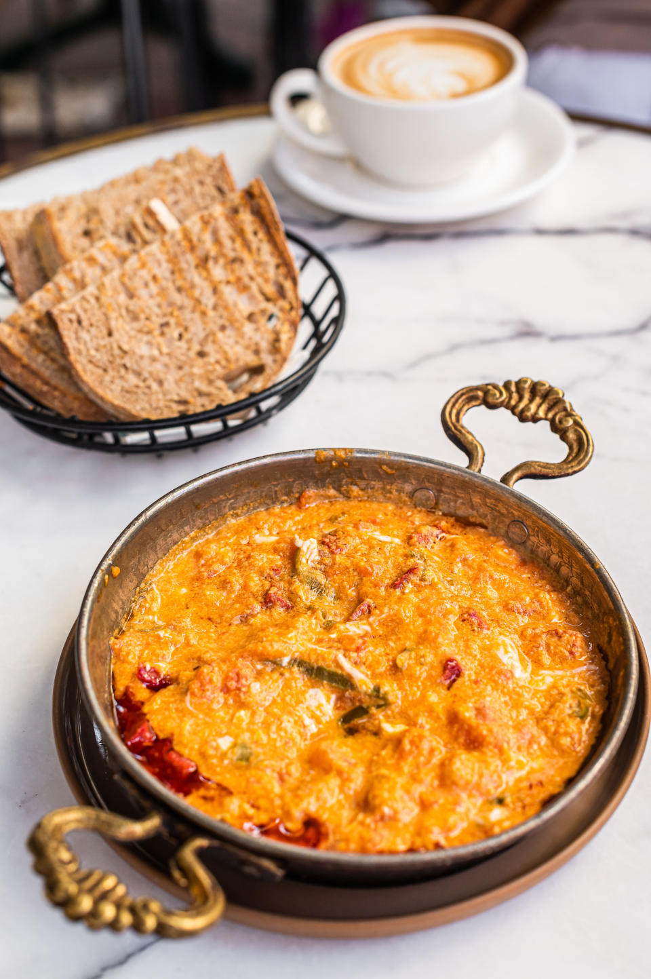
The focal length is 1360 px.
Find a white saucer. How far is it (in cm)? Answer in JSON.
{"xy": [443, 203], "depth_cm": 67.7}
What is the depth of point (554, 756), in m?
0.411
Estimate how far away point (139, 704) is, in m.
0.426
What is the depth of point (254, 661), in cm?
43.1
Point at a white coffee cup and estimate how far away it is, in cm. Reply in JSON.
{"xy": [401, 121], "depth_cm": 63.8}
